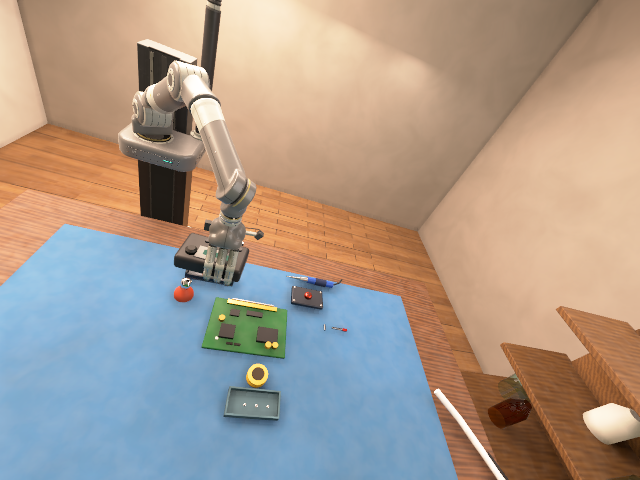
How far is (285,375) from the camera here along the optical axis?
0.945 meters

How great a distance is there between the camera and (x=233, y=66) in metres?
2.314

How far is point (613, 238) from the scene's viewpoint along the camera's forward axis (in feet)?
5.551

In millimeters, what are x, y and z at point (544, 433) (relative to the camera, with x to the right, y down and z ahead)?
(1189, 1024, 1482)

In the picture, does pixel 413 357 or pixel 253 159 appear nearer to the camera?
pixel 413 357

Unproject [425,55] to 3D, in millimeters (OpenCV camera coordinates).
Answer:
(873, -1527, 2317)

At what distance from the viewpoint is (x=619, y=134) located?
1791mm

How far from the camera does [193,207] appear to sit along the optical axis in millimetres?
2448

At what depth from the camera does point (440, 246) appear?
10.263 feet

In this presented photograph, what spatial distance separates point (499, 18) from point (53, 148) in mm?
3760

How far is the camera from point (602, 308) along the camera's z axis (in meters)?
1.661

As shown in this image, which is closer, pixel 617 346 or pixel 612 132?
pixel 617 346

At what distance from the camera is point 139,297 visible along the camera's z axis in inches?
37.66

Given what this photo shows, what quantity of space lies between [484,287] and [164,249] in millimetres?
2495

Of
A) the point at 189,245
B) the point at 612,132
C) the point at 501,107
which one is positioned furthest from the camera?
the point at 501,107

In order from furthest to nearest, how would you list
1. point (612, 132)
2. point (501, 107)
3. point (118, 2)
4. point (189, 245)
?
point (501, 107)
point (118, 2)
point (612, 132)
point (189, 245)

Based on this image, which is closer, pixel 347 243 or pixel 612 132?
pixel 612 132

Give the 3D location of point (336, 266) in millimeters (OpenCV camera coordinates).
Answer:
(85, 137, 1443)

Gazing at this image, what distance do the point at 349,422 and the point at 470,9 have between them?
2.845 m

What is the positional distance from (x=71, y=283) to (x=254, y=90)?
2117 millimetres

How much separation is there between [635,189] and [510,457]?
5.475ft

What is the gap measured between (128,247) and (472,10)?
2.809 meters

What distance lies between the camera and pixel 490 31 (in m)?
2.226
